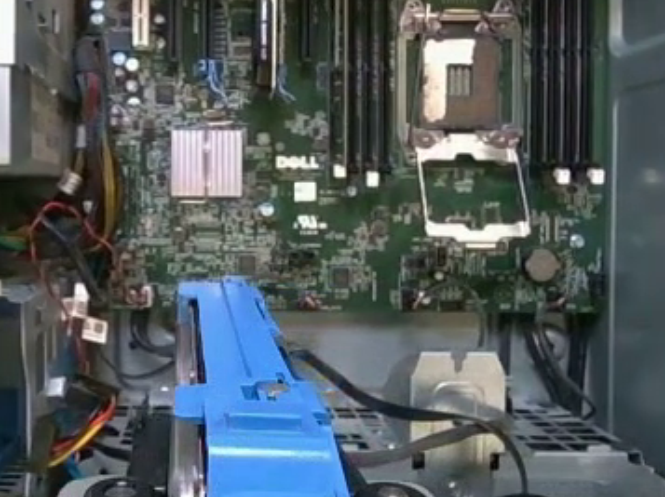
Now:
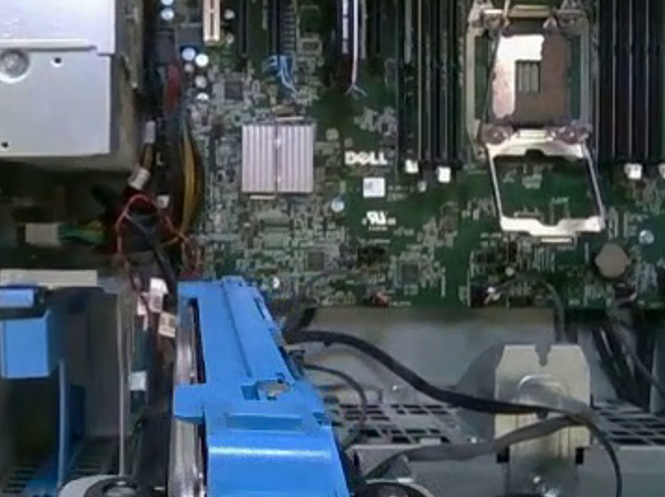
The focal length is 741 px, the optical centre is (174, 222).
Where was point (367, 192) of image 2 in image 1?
[298, 196]
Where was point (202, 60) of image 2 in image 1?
[132, 64]
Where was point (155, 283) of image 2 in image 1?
[79, 289]
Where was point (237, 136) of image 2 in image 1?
[167, 141]
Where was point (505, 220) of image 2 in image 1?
[432, 225]
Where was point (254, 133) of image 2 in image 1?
[183, 137]
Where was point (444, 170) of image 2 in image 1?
[372, 174]
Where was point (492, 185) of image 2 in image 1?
[420, 190]
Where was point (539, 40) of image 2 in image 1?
[470, 43]
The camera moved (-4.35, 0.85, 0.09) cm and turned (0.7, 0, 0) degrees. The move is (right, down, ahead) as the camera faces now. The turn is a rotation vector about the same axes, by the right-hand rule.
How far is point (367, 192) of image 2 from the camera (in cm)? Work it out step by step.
Match in image 1: (298, 196)
Lens distortion: small
With the camera's turn undone = (298, 196) rotated by (-0.7, 0, 0) degrees = (298, 205)
Disparity in x = 298 − 367 = -69 px
Pixels from centre = 298 − 174 = 124 px
Depth = (focal length × move right − pixels from centre × move ahead) / disparity = (741 × (-4.35) − 124 × 0.09) / (-69) = (-3223.35 − 11.16) / (-69) = -3234.51 / (-69) = 46.9 cm
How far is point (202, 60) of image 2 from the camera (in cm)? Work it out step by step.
Match in image 1: (132, 64)
Lens distortion: small
With the camera's turn undone = (132, 64) rotated by (-0.7, 0, 0) degrees = (132, 73)
Disparity in x = 132 − 202 = -70 px
Pixels from centre = 132 − 174 = -42 px
Depth = (focal length × move right − pixels from centre × move ahead) / disparity = (741 × (-4.35) − (-42) × 0.09) / (-70) = (-3223.35 − (-3.78)) / (-70) = -3219.57 / (-70) = 46.0 cm
